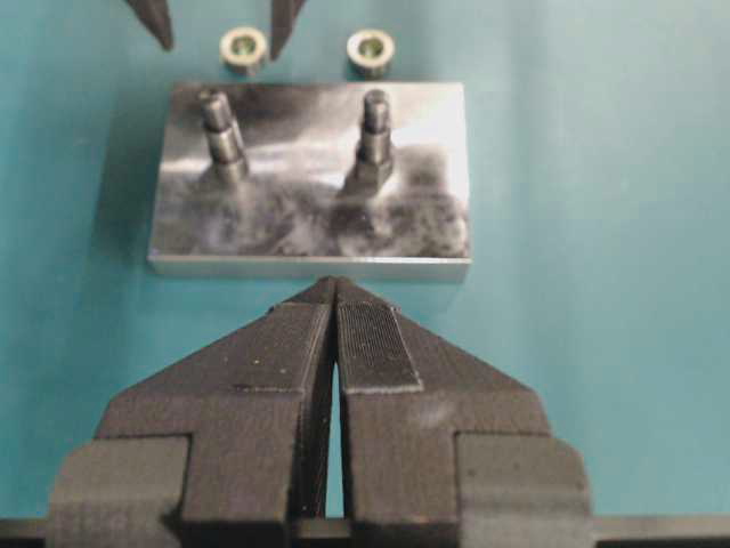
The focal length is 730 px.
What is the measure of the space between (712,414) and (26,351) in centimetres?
31.2

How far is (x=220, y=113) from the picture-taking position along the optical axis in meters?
0.304

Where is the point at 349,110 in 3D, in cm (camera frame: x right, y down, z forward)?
(-0.1, -7.9, 35.9)

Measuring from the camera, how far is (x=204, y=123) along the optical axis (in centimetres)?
31.0

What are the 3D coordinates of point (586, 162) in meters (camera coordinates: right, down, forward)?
(0.121, -0.055, 0.372)

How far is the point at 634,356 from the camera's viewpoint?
0.331m

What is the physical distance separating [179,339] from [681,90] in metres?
0.292

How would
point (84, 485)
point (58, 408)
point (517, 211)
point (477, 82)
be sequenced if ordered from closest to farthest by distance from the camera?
point (84, 485), point (58, 408), point (517, 211), point (477, 82)

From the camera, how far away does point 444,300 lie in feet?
1.126

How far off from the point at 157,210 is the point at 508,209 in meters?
0.170

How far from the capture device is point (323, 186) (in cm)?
34.2

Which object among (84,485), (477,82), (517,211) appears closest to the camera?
(84,485)

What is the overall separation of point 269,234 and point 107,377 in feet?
0.323

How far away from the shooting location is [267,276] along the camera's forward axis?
0.345m

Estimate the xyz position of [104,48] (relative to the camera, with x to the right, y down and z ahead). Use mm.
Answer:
(-139, -124, 406)

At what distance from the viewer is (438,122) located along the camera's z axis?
0.355m

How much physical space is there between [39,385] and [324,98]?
0.191m

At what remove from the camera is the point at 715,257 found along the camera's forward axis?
35.0 centimetres

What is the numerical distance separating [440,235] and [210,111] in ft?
0.377

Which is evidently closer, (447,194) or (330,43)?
(447,194)

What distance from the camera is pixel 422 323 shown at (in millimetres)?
339

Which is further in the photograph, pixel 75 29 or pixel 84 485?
pixel 75 29

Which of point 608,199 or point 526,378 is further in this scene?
point 608,199
